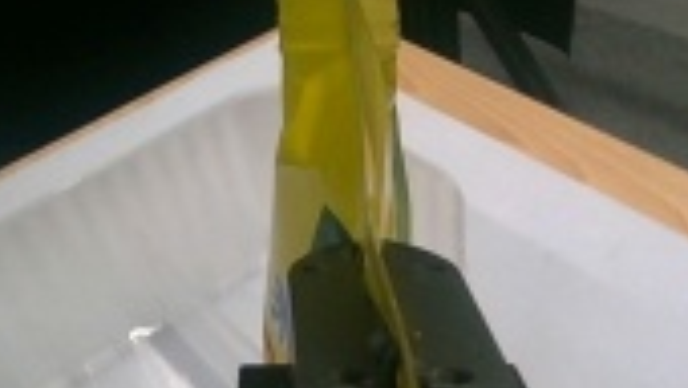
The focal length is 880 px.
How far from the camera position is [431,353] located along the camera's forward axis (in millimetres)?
81

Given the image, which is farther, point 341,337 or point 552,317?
point 552,317

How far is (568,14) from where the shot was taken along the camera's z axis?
1.50 meters

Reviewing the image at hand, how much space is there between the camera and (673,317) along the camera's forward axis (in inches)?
15.32

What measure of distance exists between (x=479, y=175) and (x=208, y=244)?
0.15 m

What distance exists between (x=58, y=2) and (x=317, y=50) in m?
1.25

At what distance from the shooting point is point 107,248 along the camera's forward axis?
389 millimetres

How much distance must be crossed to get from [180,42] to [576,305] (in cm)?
113.8

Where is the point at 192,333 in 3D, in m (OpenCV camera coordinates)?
(-0.073, 0.067, 0.416)

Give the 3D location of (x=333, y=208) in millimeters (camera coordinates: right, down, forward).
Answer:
(-2, 2, 121)

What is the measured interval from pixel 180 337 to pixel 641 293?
21.4 cm

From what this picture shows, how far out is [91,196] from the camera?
1.233 feet

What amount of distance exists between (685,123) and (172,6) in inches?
35.45

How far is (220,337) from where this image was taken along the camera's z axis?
411 millimetres

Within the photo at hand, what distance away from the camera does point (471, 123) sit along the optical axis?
21.98 inches

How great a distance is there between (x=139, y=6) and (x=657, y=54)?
1.00 m

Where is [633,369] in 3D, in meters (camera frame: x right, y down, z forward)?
(0.120, 0.074, 0.370)

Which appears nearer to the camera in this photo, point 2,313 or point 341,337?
point 341,337

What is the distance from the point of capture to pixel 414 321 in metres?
0.09

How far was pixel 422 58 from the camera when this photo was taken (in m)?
0.63
